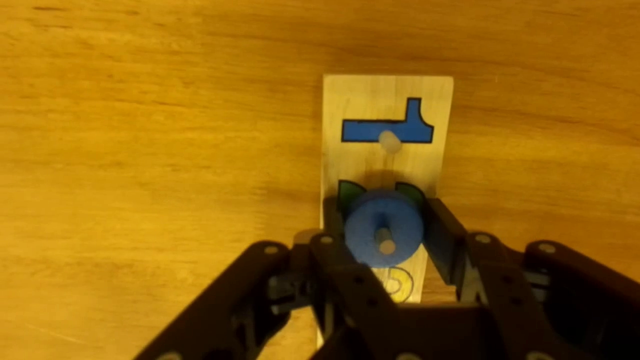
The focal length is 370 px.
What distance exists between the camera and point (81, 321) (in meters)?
0.204

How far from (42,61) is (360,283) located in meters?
0.158

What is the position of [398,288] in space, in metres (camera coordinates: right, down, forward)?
(0.039, 0.053, 0.182)

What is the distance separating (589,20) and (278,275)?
163 millimetres

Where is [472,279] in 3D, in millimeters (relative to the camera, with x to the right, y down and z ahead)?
(47, 30, 112)

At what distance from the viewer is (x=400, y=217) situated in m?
0.155

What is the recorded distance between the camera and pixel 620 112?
169 millimetres

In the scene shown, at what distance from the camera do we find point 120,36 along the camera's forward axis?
15.0 cm

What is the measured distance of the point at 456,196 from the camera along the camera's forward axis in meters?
0.182

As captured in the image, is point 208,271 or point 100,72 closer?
point 100,72

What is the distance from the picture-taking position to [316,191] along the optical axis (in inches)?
7.04

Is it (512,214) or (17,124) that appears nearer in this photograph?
(17,124)

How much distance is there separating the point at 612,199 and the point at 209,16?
0.689 feet

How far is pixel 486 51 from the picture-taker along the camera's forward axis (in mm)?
156

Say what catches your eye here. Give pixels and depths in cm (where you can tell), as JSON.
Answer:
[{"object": "bare peg", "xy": [390, 142], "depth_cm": 15.9}, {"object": "blue ring", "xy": [361, 225]}, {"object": "wooden platform", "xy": [350, 94], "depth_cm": 15.4}]

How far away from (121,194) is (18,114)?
5.3 centimetres

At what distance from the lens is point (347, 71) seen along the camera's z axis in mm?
158

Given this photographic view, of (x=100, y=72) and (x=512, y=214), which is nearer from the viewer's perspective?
(x=100, y=72)
